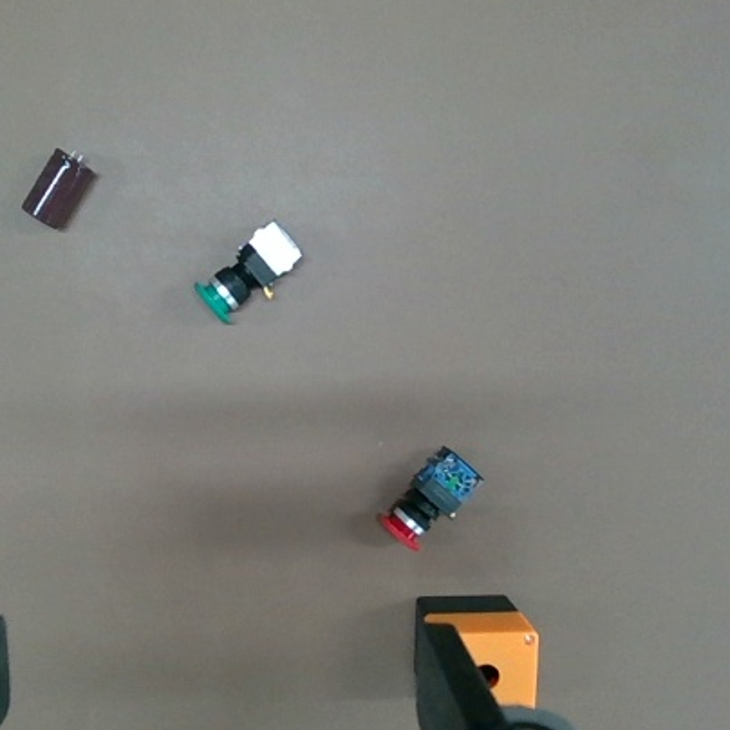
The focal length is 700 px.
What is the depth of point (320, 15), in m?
0.503
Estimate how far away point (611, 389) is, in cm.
54.3
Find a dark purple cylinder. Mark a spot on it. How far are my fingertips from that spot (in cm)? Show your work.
Where the fingertips would meet: at (218, 636), depth: about 16.4 cm
Dark purple cylinder: at (65, 179), depth: about 49.7 cm
Forward = object depth - fingertip depth = 49.7 - 16.4 = 33.3 cm
Right of the fingertips: about -13.1 cm
Down from the fingertips: about -20.4 cm
Total distance = sqrt(forward^2 + right^2 + down^2) = sqrt(33.3^2 + (-13.1)^2 + (-20.4)^2) = 41.2 cm
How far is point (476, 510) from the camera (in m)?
0.557
